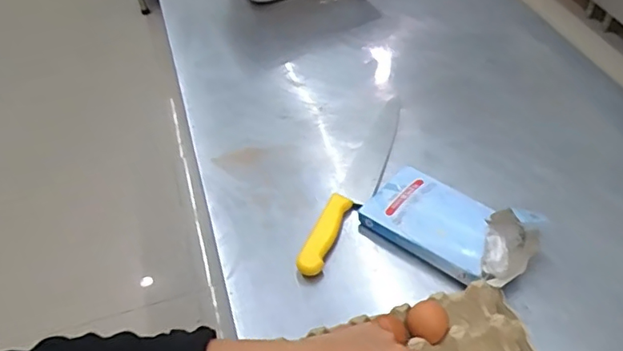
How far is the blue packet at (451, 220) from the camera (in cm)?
69.2
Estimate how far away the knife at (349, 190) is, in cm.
80.6
